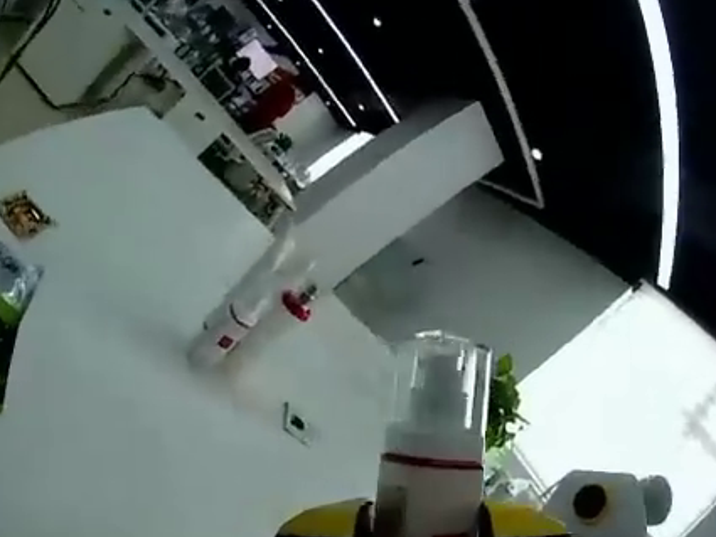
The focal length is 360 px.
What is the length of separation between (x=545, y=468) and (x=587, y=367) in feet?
2.741

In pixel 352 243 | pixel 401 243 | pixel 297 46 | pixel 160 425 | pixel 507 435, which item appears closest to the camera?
pixel 160 425

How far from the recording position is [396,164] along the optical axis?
286.3 centimetres

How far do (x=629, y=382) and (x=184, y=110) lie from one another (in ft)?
11.649

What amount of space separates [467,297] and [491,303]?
24.3 cm

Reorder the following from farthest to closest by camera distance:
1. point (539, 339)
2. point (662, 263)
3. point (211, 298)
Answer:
point (539, 339), point (662, 263), point (211, 298)

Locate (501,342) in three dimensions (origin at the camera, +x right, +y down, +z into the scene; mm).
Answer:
(1158, 584, 2674)

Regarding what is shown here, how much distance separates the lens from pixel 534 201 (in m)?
3.291

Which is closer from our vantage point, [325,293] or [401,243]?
[325,293]

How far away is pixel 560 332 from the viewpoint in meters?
2.459

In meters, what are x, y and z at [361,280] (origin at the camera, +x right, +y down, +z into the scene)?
(0.037, 0.130, 3.923)

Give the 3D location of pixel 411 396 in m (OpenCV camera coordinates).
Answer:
(0.015, 0.037, 0.099)

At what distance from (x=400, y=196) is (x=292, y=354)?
254.9cm

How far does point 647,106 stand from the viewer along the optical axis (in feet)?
5.320

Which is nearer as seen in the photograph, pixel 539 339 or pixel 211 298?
pixel 211 298

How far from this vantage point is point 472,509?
0.081 meters

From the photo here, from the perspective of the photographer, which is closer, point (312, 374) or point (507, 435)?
point (312, 374)

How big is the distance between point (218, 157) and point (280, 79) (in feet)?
5.214

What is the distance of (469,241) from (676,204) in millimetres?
2206

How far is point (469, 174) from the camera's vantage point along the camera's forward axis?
3095mm

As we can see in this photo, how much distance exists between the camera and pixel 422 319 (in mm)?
3210

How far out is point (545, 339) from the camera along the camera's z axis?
8.187ft

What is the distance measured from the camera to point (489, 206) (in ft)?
12.284
